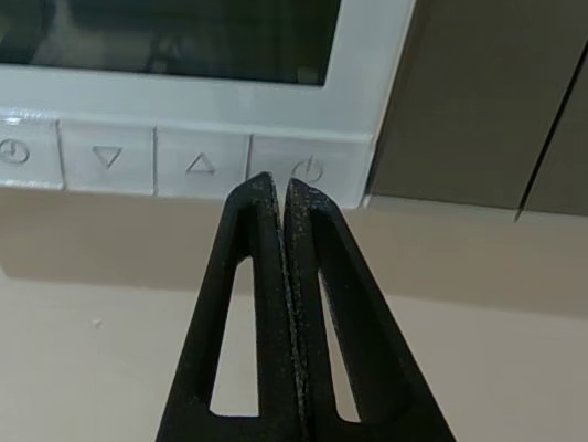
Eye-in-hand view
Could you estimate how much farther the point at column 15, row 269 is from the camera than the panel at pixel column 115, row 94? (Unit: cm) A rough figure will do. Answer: 5 centimetres
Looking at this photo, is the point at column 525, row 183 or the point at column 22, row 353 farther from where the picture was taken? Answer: The point at column 22, row 353
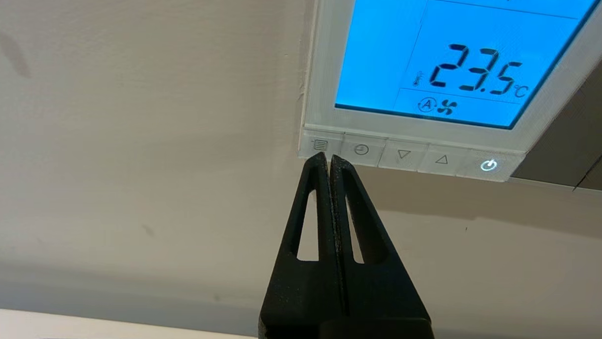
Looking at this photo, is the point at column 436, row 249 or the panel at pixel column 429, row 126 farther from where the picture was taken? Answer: The point at column 436, row 249
